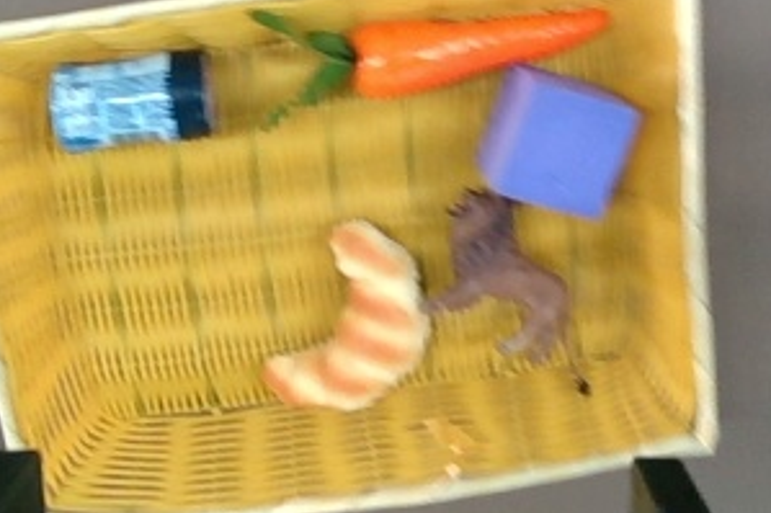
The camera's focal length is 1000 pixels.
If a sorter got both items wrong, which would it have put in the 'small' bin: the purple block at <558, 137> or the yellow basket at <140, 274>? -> the yellow basket
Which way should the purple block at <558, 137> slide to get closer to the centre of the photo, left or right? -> left
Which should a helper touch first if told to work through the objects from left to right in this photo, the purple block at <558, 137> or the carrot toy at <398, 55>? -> the carrot toy
